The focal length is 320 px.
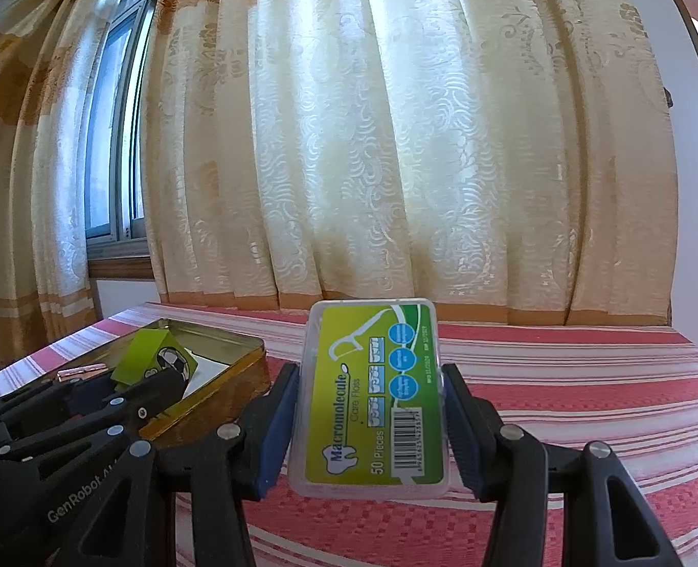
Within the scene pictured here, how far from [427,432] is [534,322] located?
460 millimetres

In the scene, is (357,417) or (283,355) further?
(283,355)

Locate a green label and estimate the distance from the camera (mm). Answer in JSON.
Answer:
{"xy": [372, 397], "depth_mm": 98}

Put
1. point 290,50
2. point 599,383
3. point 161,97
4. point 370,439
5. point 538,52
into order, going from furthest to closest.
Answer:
1. point 161,97
2. point 290,50
3. point 538,52
4. point 599,383
5. point 370,439

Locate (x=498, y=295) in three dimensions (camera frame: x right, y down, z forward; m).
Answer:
(0.236, 0.018, 0.459)

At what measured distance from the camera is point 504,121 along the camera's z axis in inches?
15.33

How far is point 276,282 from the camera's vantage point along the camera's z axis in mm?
557

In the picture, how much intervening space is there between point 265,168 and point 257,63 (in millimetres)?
203

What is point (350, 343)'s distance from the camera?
11.4 centimetres

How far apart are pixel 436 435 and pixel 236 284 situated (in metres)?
0.553

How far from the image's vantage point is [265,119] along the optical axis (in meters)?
0.457

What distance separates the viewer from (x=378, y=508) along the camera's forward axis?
16.9 cm

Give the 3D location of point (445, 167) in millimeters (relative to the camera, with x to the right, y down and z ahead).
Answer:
(140, -173, 429)

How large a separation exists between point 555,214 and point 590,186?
0.252 feet

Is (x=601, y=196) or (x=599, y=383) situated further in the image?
(x=601, y=196)

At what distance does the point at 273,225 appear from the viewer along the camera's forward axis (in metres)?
0.512

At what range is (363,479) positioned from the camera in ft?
0.267

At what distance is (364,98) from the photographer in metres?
0.415
